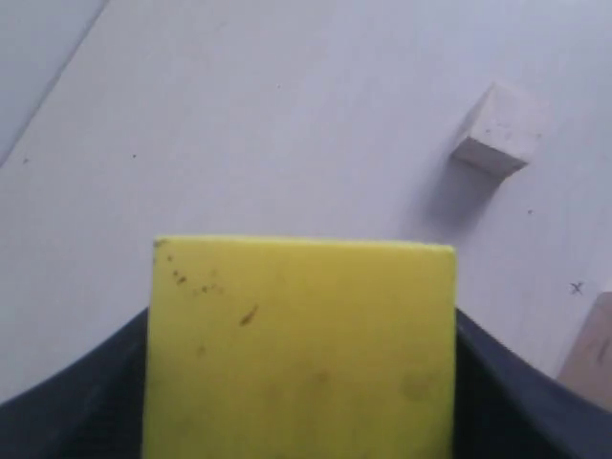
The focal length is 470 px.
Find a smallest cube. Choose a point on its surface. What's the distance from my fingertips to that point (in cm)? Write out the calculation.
Where the fingertips would meet: pixel (310, 333), depth ≈ 12.0 cm
Smallest cube: pixel (502, 134), depth ≈ 27.9 cm
Ahead = object depth − fingertip depth = 27.9 − 12.0 = 15.9 cm
Right of the fingertips ≈ 11.5 cm
Down from the fingertips ≈ -7.5 cm
Total distance = √(ahead² + right² + down²) = √(15.9² + 11.5² + (-7.5)²) = 21.0 cm
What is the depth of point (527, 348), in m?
0.295
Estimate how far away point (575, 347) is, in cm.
29.4
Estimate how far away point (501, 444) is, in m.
0.074
